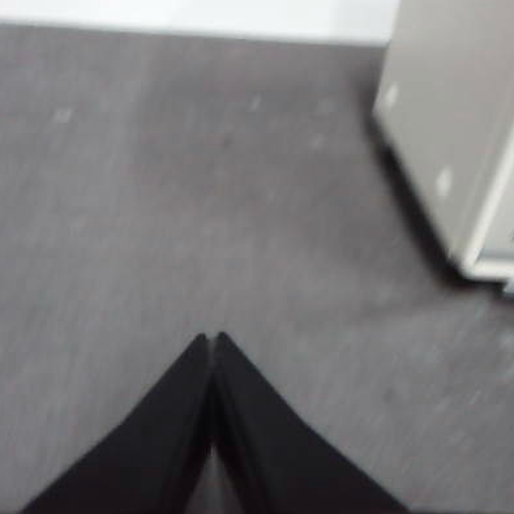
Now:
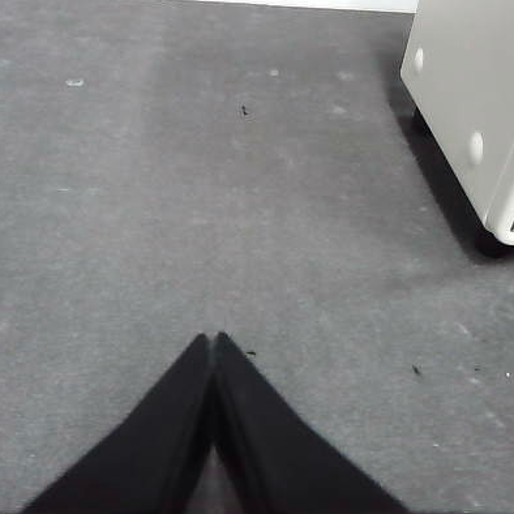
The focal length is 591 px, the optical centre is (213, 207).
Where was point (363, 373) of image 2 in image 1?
[339, 397]
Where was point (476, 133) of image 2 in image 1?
[445, 168]
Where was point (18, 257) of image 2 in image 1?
[10, 288]
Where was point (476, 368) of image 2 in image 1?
[446, 391]
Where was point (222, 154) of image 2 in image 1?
[206, 185]
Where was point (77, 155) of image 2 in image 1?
[66, 187]
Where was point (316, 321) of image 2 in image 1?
[295, 347]
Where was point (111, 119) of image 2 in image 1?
[98, 151]
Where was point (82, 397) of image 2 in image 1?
[73, 423]
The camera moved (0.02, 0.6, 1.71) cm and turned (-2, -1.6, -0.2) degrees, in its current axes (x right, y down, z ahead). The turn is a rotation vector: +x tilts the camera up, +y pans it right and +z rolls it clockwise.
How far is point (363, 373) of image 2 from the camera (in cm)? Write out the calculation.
Same point in image 1: (339, 397)
Lens distortion: small
Corrected for the turn = (339, 397) rotated by (2, 1.6, 0.2) degrees = (354, 376)
Parallax in x = 354 - 363 = -9 px, too small to triangulate
Depth ≈ 26.5 cm
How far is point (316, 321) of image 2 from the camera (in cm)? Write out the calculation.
Same point in image 1: (295, 347)
Lens distortion: small
Corrected for the turn = (295, 347) rotated by (2, 1.6, 0.2) degrees = (311, 326)
Parallax in x = 311 - 316 = -5 px, too small to triangulate
Depth ≈ 29.0 cm
